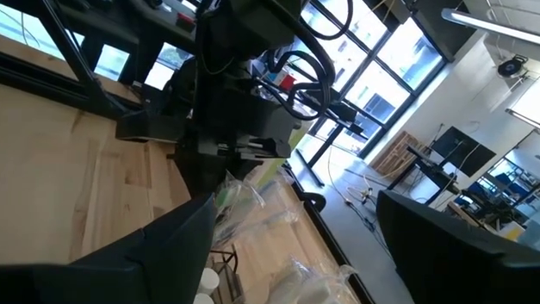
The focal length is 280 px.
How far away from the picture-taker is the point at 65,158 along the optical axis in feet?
1.368

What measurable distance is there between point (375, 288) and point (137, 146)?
7.762ft

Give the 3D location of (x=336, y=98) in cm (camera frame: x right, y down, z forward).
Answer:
(71.9, -57.7, 301.3)

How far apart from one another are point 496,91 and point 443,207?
2.452 meters

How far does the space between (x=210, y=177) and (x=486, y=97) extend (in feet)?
18.044

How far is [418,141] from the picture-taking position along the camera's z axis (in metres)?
4.620

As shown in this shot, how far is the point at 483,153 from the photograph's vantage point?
2.952 m

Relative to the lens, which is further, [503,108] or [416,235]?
[503,108]

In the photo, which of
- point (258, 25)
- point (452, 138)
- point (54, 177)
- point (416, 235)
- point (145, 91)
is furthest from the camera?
point (452, 138)

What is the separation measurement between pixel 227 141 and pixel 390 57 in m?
4.523

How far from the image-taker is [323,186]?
3.415m

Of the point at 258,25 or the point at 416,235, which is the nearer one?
the point at 416,235

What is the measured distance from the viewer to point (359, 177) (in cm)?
452.7

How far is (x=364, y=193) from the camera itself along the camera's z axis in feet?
13.301

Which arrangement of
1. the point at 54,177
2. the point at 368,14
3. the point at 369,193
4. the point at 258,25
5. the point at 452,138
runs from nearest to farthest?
1. the point at 258,25
2. the point at 54,177
3. the point at 452,138
4. the point at 368,14
5. the point at 369,193

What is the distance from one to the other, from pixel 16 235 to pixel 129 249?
1.120ft

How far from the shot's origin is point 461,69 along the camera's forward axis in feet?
13.955

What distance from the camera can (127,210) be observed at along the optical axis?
408mm

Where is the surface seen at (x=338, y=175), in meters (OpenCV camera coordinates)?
(0.991, 0.338, 4.045)

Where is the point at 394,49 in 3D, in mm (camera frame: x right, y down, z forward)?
(1840, -1519, 4093)

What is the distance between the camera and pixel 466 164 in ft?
9.981

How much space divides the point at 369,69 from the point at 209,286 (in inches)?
174.09

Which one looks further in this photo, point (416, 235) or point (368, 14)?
point (368, 14)
